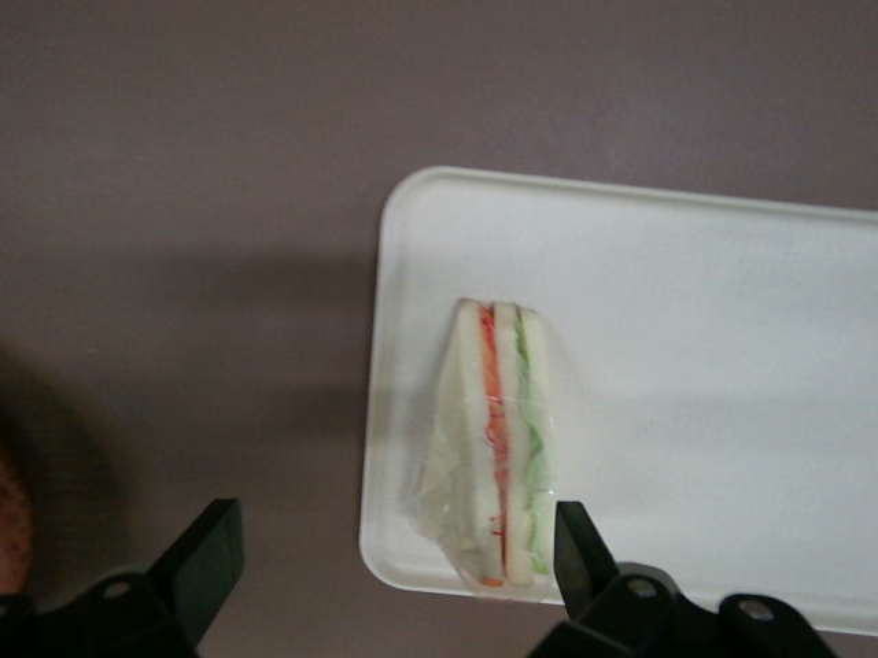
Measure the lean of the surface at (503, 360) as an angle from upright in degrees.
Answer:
48
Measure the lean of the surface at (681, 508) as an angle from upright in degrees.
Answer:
90
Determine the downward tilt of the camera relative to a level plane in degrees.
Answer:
77
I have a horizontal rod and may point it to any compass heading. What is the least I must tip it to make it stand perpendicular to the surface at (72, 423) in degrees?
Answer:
90
